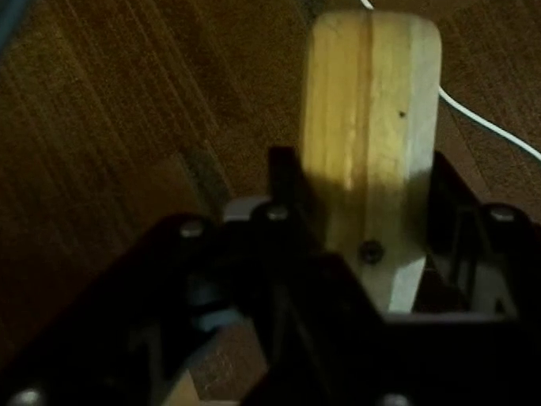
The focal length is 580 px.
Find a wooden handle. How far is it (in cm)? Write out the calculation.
Pixel: (371, 98)
Edge pixels: (301, 155), (431, 165)
Span in the image = √((431 − 301)² + (165 − 155)²) = 130 px
Actual span ≈ 3.3 cm
Depth = focal length × actual span / span in the image = 580 × 3.3 / 130 = 14.7 cm
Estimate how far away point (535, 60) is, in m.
1.026
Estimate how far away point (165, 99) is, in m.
1.006
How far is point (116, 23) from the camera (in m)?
0.999
